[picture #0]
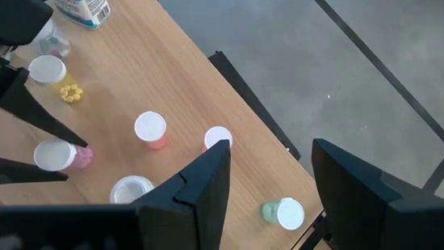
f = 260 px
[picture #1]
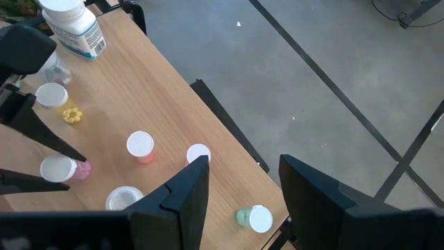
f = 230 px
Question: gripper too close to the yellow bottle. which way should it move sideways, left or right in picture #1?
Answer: Right.

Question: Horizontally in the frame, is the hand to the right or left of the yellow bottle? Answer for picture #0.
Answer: Right.

